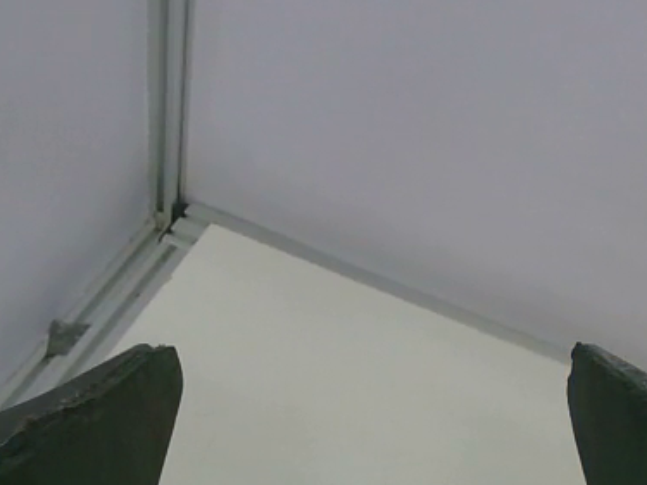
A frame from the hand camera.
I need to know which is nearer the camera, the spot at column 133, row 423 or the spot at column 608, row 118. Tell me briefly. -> the spot at column 133, row 423
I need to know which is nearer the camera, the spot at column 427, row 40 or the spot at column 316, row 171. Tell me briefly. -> the spot at column 427, row 40
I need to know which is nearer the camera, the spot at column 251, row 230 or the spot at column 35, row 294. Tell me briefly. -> the spot at column 35, row 294
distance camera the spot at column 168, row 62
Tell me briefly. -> Somewhere near 64.8 cm.
